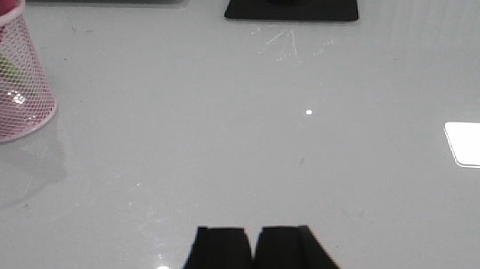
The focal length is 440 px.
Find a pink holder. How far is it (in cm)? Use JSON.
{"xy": [9, 102], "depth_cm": 35.4}
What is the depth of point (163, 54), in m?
0.479
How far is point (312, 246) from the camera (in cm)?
9.9
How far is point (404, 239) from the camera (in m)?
0.280
